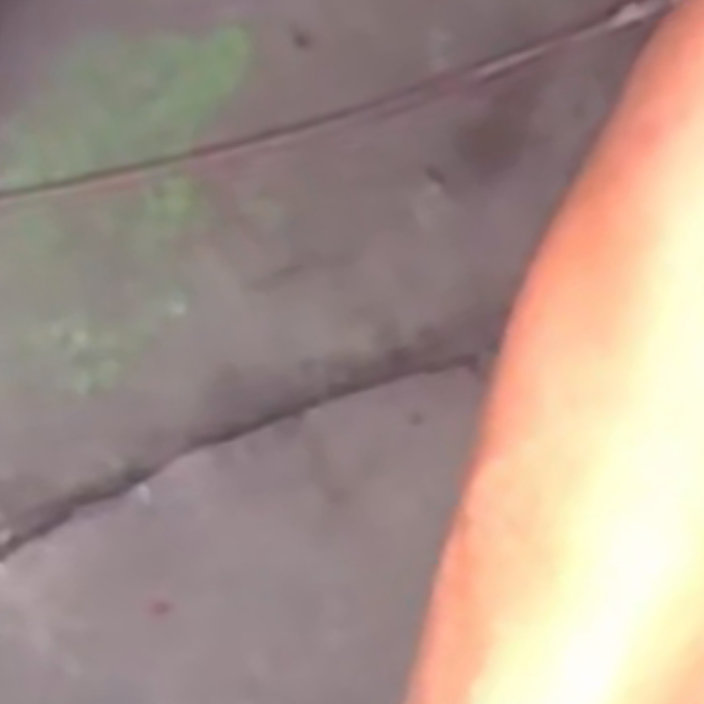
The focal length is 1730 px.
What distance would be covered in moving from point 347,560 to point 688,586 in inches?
37.21

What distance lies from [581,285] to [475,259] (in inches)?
44.23

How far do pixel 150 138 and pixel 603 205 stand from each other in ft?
3.975

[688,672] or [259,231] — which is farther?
[259,231]

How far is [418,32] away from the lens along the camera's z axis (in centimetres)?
158.1

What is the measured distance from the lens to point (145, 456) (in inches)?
55.46

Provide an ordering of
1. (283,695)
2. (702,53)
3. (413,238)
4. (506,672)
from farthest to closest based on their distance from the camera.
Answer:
(413,238), (283,695), (506,672), (702,53)

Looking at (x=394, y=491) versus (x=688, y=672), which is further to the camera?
(x=394, y=491)

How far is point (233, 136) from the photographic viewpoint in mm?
1525

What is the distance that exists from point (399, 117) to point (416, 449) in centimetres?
33.2

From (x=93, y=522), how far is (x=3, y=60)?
457 mm

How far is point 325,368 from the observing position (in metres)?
1.437

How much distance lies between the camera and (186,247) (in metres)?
1.480

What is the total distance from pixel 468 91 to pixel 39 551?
555 mm

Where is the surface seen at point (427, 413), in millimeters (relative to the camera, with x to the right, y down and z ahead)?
(59, 48, 1365)

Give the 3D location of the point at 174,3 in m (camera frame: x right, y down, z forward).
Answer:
(-0.160, -0.313, 1.556)

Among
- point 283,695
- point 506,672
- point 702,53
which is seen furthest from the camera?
point 283,695

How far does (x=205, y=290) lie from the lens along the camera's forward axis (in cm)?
146.6

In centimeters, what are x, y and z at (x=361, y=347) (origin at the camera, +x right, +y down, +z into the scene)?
(0.7, -0.4, 144.8)

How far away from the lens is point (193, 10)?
1.560 meters

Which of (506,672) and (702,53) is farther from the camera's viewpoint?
(506,672)

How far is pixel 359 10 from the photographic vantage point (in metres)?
1.571

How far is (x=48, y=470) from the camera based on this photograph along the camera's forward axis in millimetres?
1398
